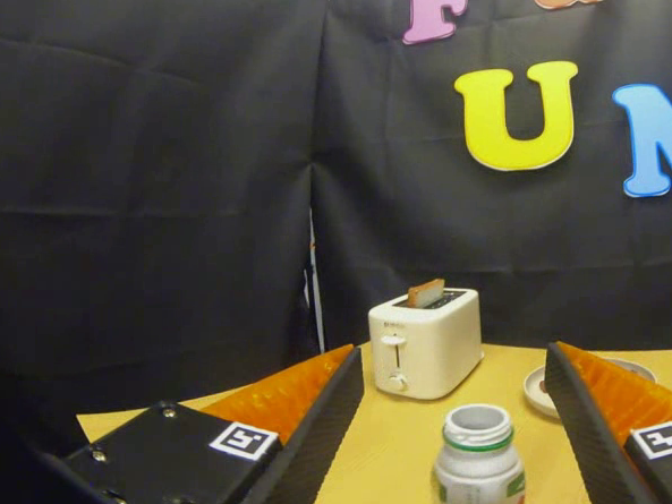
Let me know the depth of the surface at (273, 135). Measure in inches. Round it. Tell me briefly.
Around 37 in.
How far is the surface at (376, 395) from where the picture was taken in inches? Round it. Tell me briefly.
20 in or so.
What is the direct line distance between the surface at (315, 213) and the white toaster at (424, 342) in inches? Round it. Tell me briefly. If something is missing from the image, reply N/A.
Estimated: 26 in.
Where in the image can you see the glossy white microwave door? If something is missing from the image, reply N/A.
N/A
